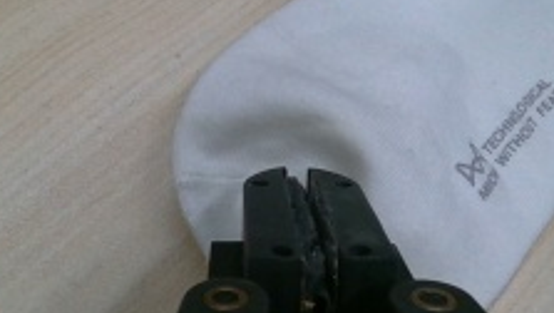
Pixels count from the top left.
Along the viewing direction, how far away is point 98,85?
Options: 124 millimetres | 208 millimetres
124 millimetres
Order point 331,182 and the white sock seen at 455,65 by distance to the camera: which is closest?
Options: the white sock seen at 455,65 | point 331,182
point 331,182
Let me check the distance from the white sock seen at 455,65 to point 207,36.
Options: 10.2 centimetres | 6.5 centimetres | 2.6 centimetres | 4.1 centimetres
6.5 centimetres
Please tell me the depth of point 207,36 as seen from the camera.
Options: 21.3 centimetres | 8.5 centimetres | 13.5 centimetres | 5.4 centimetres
13.5 centimetres
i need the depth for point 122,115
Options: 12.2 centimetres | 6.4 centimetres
12.2 centimetres
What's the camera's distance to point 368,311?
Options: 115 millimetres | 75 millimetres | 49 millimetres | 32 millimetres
75 millimetres
